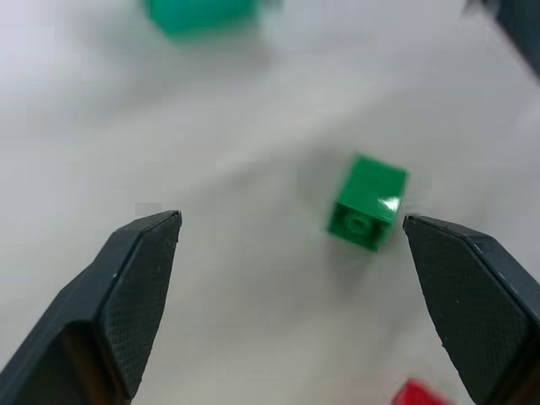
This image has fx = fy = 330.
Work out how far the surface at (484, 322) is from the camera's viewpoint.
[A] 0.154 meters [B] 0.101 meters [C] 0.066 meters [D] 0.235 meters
[C] 0.066 meters
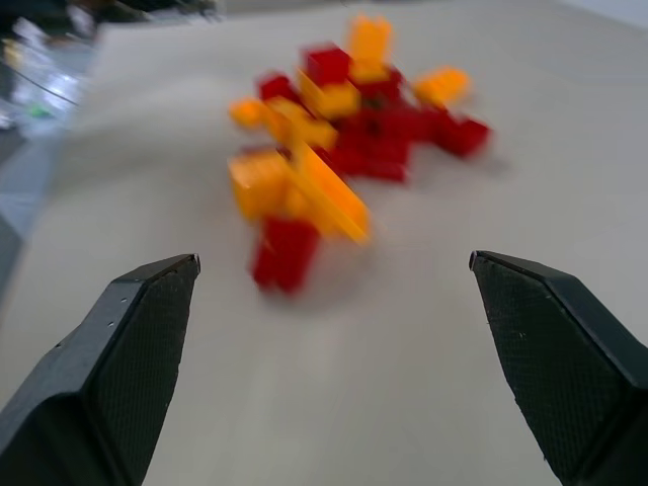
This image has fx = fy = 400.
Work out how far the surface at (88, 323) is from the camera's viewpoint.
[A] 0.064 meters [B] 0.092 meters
[A] 0.064 meters
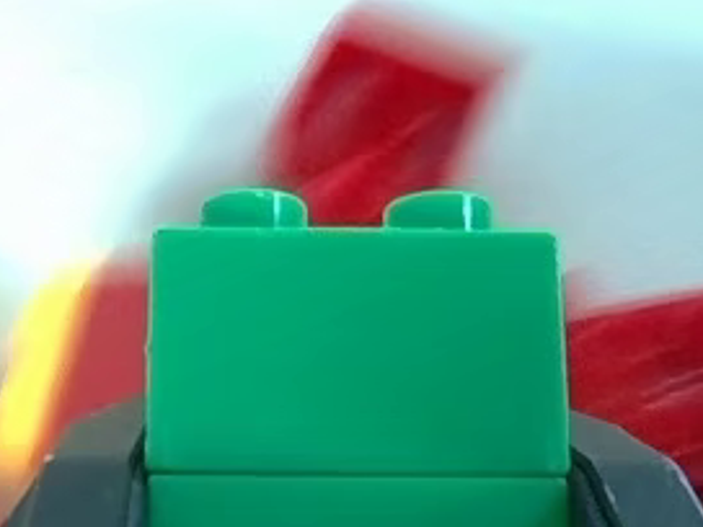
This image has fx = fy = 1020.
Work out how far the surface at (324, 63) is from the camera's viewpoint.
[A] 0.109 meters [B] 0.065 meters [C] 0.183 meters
[C] 0.183 meters
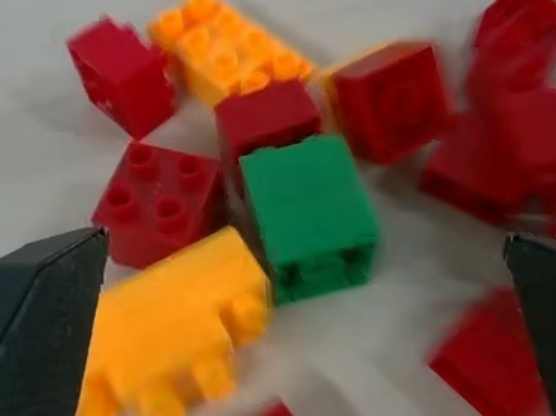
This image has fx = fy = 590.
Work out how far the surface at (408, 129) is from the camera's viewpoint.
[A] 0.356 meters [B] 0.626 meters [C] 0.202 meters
[C] 0.202 meters
